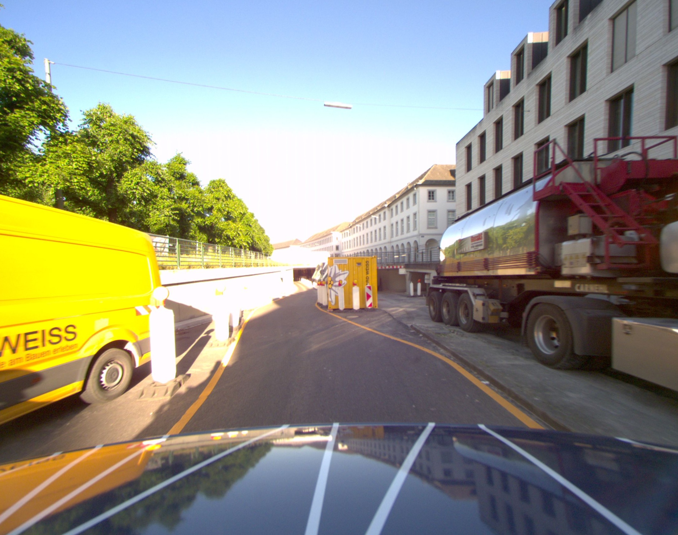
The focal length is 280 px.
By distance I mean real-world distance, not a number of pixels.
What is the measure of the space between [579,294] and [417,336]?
3722mm

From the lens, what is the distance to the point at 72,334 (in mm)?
3273

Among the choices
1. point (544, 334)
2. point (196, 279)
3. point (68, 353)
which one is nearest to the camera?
point (68, 353)

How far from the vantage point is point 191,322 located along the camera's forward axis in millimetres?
11185

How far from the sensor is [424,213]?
137ft

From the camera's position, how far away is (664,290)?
11.1 feet

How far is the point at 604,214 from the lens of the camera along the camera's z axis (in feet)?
13.3

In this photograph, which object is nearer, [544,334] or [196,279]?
[544,334]

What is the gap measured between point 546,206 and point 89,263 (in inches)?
268

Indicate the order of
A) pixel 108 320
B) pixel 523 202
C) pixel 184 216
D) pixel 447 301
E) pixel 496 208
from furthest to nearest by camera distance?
pixel 184 216
pixel 447 301
pixel 496 208
pixel 523 202
pixel 108 320

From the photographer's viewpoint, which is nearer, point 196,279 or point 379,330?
point 379,330

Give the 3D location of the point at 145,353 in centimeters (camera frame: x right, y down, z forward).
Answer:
(-278, 124, 396)

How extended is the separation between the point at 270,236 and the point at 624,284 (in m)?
68.0

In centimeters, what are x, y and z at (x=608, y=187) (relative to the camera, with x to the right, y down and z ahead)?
(391, -115, 421)

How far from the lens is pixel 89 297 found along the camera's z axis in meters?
3.58

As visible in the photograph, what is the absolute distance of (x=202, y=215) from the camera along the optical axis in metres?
29.1

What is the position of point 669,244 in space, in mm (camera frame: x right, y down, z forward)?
(3837, -260, 3340)

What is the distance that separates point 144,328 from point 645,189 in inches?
285

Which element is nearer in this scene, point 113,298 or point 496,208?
point 113,298

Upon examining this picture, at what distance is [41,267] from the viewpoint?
3.08 m

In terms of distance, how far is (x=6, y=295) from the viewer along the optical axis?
8.90 ft

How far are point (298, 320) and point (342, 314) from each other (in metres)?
2.14

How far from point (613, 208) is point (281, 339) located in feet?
24.2
